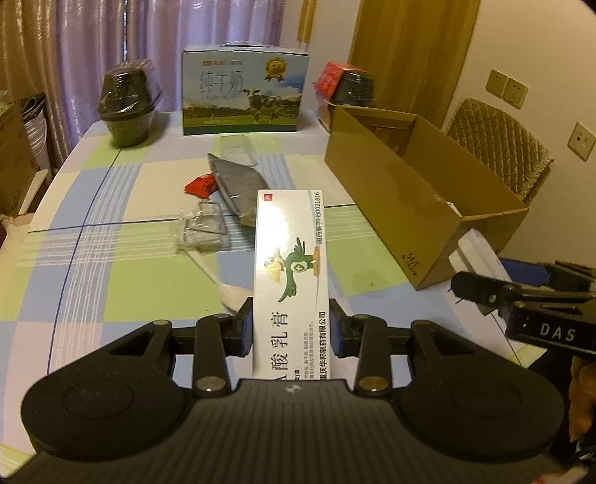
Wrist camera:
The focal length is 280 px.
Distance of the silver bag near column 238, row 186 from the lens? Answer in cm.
37.9 centimeters
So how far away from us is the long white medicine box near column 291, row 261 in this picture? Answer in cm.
14.1 centimeters
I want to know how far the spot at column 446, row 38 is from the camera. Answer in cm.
68.6 centimeters
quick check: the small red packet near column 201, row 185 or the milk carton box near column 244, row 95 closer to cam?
the small red packet
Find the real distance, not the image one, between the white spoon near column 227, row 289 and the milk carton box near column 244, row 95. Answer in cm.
44.0 centimeters
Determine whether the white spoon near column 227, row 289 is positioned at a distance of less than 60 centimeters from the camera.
yes
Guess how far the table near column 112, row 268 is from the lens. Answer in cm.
30.6 centimeters
